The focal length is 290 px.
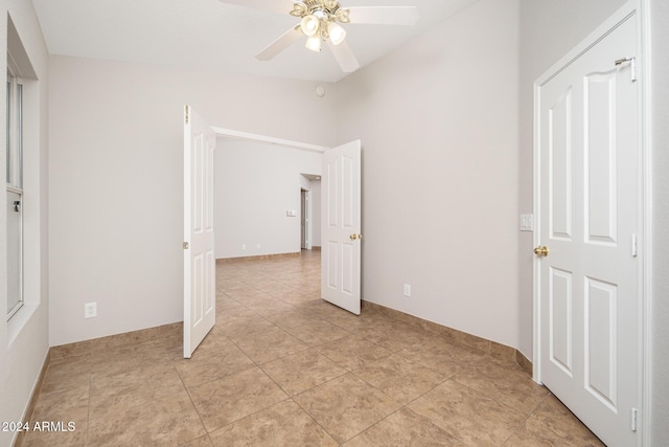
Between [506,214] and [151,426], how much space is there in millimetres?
2792

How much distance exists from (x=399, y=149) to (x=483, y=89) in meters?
0.98

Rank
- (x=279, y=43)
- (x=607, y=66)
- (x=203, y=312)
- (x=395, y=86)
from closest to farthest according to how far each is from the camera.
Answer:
(x=607, y=66) < (x=279, y=43) < (x=203, y=312) < (x=395, y=86)

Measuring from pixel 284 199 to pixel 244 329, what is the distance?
586 centimetres

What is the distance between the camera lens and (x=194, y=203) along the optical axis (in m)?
2.51

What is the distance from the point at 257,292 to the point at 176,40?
3402mm

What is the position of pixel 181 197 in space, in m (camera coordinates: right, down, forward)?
(-1.57, -0.27, 2.96)

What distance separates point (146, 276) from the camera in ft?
9.21

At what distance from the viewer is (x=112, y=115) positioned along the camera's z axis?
2.65m

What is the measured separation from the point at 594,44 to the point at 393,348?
246 centimetres

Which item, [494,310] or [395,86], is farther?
[395,86]

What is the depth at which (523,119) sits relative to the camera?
2.19 metres

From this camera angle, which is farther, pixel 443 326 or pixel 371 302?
pixel 371 302

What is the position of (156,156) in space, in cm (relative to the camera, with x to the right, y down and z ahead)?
(-175, -66, 282)

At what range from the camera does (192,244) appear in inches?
96.1

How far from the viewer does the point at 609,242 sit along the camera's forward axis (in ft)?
4.70

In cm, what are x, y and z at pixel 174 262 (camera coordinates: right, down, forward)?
(-163, 39, 293)

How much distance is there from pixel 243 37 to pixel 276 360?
283cm

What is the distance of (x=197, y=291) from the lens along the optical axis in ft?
8.41

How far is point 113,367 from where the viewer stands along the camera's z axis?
228 centimetres

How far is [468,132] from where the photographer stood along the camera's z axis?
8.40 feet

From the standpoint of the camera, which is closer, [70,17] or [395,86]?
[70,17]

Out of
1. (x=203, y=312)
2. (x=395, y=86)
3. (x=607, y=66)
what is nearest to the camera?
(x=607, y=66)
